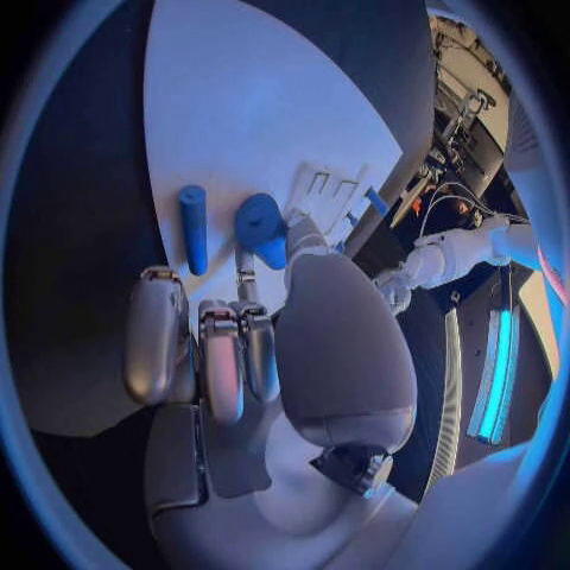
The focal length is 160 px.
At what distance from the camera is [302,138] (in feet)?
0.325

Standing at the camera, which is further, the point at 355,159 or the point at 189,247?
the point at 355,159

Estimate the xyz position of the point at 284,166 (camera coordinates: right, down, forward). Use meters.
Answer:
(0.002, -0.071, 0.109)

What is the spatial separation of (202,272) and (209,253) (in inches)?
0.92

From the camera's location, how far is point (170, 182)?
0.216 ft

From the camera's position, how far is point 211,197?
0.296 feet

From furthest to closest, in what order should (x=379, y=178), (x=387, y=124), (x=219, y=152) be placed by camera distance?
(x=379, y=178)
(x=387, y=124)
(x=219, y=152)

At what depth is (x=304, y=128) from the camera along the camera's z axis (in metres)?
0.094

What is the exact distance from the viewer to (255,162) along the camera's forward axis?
0.093 meters

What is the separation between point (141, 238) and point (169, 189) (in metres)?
0.032

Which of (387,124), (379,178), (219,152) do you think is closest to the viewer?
(219,152)

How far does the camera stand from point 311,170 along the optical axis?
0.118 meters

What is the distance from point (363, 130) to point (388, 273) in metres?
0.358

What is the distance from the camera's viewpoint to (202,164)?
0.072 metres

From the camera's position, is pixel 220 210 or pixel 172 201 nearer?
pixel 172 201

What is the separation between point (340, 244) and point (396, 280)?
193 mm

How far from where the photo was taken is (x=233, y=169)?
0.086 m

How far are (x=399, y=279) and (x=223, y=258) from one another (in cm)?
42.6

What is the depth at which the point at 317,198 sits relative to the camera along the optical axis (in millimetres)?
143

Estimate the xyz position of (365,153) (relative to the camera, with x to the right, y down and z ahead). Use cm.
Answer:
(10.4, -13.0, 15.8)

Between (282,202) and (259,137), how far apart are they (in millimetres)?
58

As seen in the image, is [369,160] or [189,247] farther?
[369,160]

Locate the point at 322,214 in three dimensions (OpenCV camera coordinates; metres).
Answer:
(0.045, -0.062, 0.168)
